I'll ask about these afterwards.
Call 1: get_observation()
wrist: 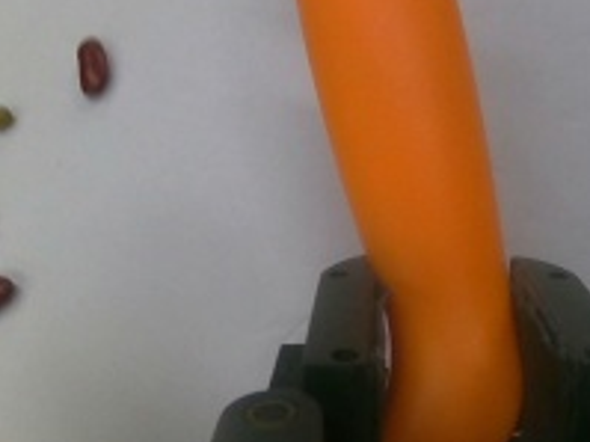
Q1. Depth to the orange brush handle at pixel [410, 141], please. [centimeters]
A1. About 7.5 centimetres from the camera.

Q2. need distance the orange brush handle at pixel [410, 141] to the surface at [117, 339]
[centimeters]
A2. I'd say 9.0 centimetres.

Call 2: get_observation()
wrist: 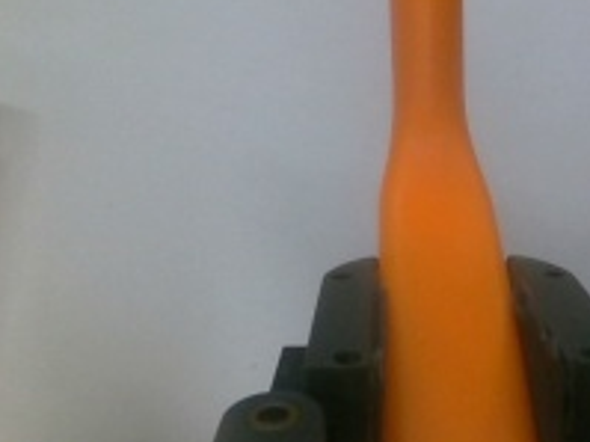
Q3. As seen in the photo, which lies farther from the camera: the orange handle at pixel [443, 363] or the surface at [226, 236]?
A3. That's the surface at [226, 236].

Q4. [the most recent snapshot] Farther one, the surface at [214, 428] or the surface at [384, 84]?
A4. The surface at [384, 84] is farther.

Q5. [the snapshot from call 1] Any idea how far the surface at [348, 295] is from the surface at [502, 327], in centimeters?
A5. Just about 2.1 centimetres.

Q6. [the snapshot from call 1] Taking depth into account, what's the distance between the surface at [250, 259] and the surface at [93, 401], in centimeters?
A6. Looks like 4.3 centimetres.

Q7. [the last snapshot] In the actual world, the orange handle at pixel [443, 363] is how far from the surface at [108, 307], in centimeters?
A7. I get 15.1 centimetres.

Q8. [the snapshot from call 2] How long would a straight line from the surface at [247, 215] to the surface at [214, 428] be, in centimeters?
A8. About 7.8 centimetres.

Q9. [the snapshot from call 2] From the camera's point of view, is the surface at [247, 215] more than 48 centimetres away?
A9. No.

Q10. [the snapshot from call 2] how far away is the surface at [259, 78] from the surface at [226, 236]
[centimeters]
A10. About 8.6 centimetres.

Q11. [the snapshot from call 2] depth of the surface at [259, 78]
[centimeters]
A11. That's 27.9 centimetres.

